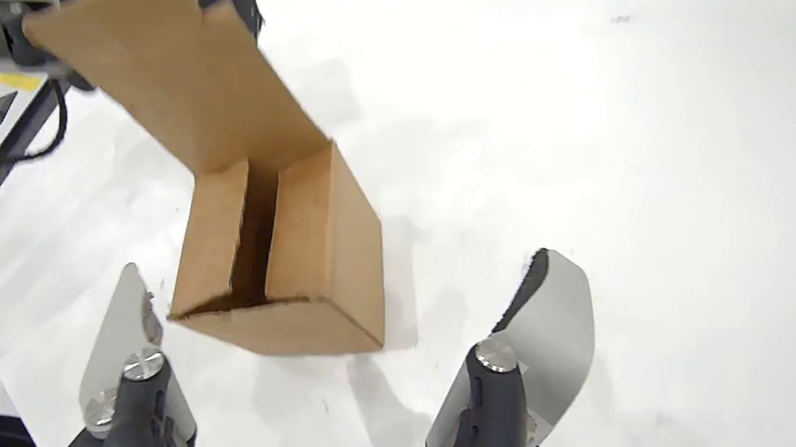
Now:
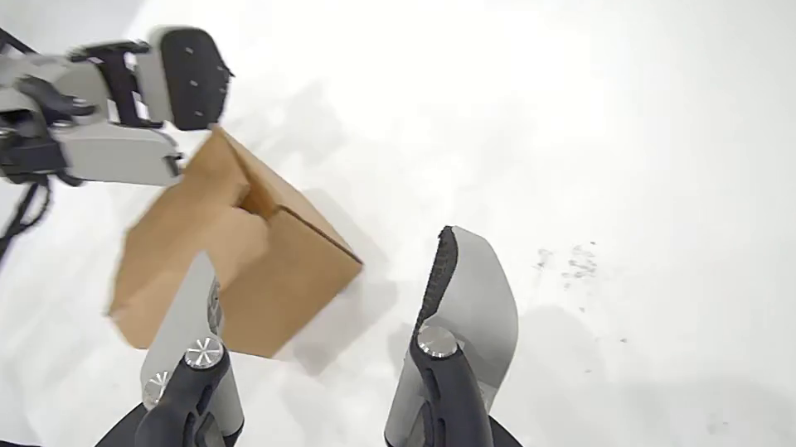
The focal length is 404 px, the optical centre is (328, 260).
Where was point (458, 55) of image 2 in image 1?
[468, 68]
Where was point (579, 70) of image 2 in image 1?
[574, 96]
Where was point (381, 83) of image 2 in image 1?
[394, 83]
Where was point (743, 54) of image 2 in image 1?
[716, 100]
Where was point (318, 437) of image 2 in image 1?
[305, 401]
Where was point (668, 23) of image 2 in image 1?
[656, 66]
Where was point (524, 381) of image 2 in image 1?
hidden
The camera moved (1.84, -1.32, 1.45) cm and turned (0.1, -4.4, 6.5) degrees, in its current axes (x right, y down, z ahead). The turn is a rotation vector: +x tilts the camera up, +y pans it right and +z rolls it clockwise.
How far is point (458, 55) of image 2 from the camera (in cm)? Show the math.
In image 1: (468, 68)
Lens distortion: too large to triangulate
Depth by eye ≈ 23.6 cm
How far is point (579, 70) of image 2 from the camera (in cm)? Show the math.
In image 1: (574, 96)
Lens distortion: too large to triangulate
Depth by eye ≈ 19.6 cm
